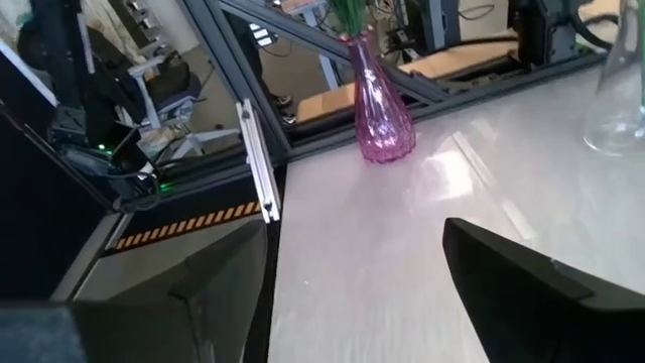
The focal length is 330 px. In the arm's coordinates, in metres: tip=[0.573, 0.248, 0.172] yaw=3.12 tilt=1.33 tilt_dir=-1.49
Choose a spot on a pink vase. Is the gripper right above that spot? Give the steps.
Pink vase: at (383, 123)
Spot straight below the gripper: below the image
Error right in the image ~ 0.022 m
Error up in the image ~ 0.256 m
Image right, in the arm's axes = (cos(yaw), sin(yaw)) = (cos(3.12), sin(3.12)) = (-1.000, 0.022)
Image up, in the arm's axes = (-sin(yaw), cos(yaw)) = (-0.022, -1.000)
Move = error right * image right + error up * image up = 0.022 * (-1.000, 0.022) + 0.256 * (-0.022, -1.000) = (-0.028, -0.256) m
New position = tip + move = (0.573, 0.248) + (-0.028, -0.256) = (0.545, -0.008) m
Distance to move = sqrt((-0.028)**2 + (-0.256)**2) = 0.258 m
Lined up (within 0.02 m)? 0.258 >= 0.02, so no
